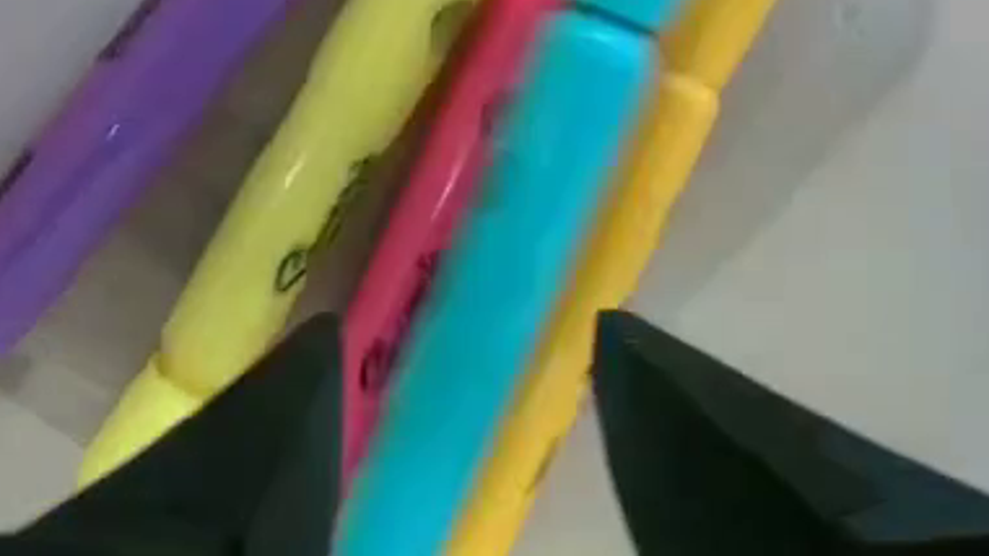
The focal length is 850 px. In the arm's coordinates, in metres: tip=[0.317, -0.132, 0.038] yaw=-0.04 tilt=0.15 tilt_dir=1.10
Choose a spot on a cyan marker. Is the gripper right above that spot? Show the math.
Cyan marker: at (541, 164)
Spot straight below the gripper: (469, 316)
Gap right in the image ≈ 0.009 m
Gap up in the image ≈ 0.022 m
Image right, in the arm's axes = (cos(yaw), sin(yaw)) = (cos(-0.04), sin(-0.04)) = (0.999, -0.040)
Image up, in the arm's axes = (-sin(yaw), cos(yaw)) = (0.040, 0.999)
Move = gap right × image right + gap up × image up = 0.009 × (0.999, -0.040) + 0.022 × (0.040, 0.999) = (0.010, 0.022) m
Goal = tip + move = (0.317, -0.132) + (0.010, 0.022) = (0.327, -0.110) m
Distance to move = √(0.010² + 0.022²) = 0.024 m
Lined up (within 0.02 m)? 0.024 ≥ 0.02, so no
